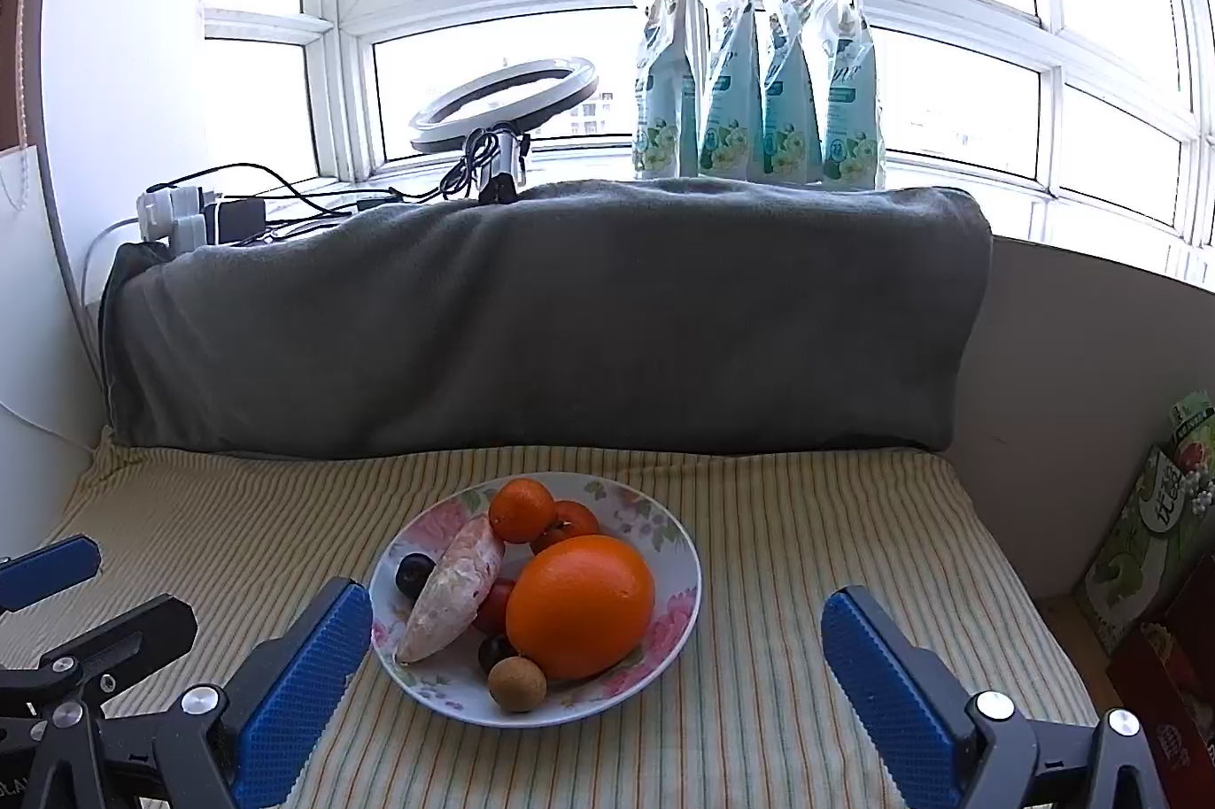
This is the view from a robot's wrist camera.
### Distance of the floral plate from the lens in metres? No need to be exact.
0.24

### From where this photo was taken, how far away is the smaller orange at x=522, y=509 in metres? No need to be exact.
0.28

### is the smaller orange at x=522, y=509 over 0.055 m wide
No.

